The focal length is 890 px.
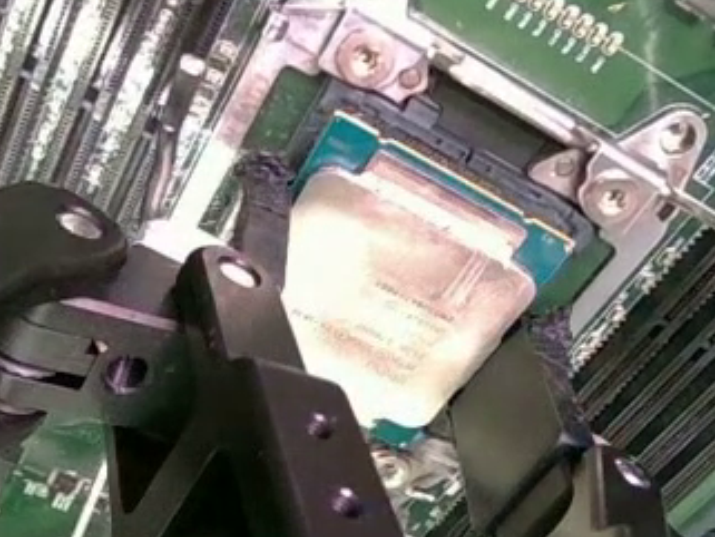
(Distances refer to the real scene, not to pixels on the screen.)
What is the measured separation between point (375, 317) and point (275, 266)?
3.4 cm

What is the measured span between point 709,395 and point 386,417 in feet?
0.210

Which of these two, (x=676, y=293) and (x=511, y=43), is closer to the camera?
(x=511, y=43)

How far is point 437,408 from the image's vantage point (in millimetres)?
161

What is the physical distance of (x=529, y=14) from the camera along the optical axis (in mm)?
138

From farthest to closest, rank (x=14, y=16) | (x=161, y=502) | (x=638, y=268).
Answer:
(x=638, y=268) > (x=14, y=16) > (x=161, y=502)

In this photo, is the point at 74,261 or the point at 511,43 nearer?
the point at 74,261

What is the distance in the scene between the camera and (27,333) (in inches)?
3.74

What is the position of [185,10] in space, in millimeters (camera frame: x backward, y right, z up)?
(-135, -26, 39)

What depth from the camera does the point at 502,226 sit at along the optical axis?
14.6 cm

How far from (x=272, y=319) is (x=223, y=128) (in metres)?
0.051

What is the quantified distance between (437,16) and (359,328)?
0.168ft

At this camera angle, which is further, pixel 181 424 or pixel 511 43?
pixel 511 43

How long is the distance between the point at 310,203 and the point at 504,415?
1.80 inches

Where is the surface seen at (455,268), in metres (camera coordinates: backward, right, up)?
(-0.146, 0.016, 0.000)

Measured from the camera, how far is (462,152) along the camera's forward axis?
14.6cm

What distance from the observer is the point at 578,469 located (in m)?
0.122

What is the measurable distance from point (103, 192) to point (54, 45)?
0.025m

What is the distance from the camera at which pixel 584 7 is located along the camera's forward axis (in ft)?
0.451

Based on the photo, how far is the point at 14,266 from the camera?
0.297 feet

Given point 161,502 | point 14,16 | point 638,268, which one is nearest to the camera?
point 161,502

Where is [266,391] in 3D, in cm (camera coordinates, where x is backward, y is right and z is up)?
(-8.4, -0.9, -1.2)

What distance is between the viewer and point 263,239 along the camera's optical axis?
0.125 m
